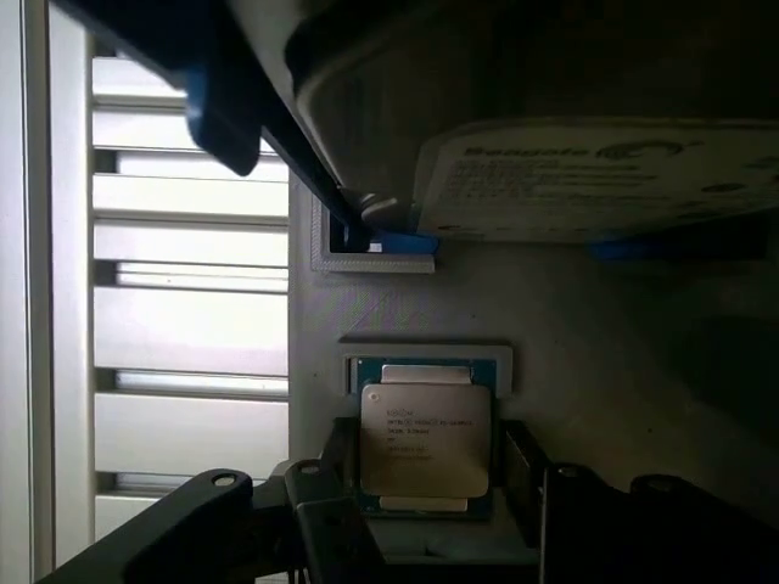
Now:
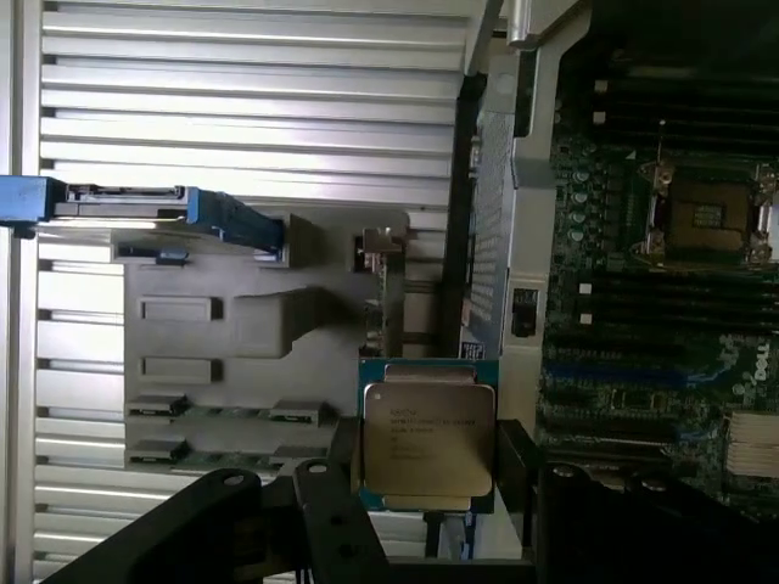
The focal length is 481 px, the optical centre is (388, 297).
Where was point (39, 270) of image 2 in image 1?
[93, 284]
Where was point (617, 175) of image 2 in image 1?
out of view
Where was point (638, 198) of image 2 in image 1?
out of view
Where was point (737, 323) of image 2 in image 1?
out of view
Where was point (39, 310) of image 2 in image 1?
[96, 371]
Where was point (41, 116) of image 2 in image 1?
out of view
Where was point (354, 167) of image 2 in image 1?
out of view
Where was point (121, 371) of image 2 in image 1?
hidden
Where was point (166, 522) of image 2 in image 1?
on the gripper
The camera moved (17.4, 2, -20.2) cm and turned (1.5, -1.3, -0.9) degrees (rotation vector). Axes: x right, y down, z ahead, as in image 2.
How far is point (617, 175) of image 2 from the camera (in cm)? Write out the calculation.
Same point in image 1: out of view, so can't triangulate
Depth by eye: about 33.3 cm
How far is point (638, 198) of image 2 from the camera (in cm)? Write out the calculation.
Same point in image 1: out of view, so can't triangulate
Depth by eye: about 33.8 cm
